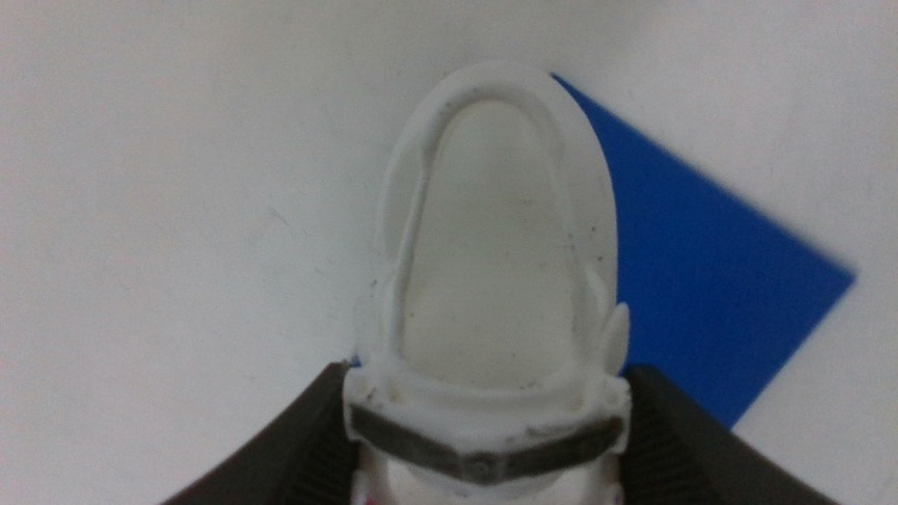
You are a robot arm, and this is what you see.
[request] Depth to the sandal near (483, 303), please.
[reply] 6.0 in.
